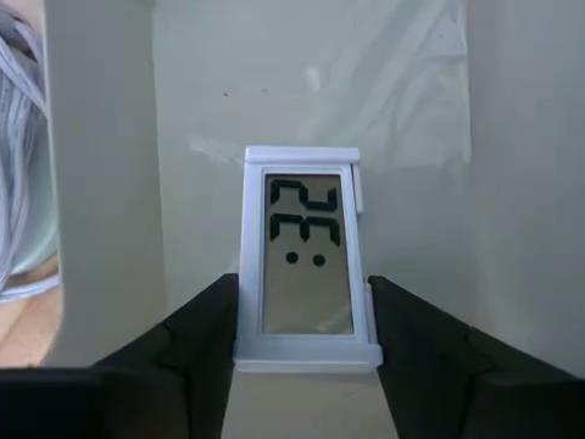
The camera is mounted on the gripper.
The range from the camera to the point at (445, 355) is 7 cm.
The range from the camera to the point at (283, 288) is 10 cm.
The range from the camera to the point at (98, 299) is 13 cm.
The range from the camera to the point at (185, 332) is 7 cm.
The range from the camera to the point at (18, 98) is 14 cm.
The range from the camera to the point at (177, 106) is 17 cm.
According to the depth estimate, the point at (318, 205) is 11 cm from the camera.
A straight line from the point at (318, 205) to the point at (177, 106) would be 9 cm long.
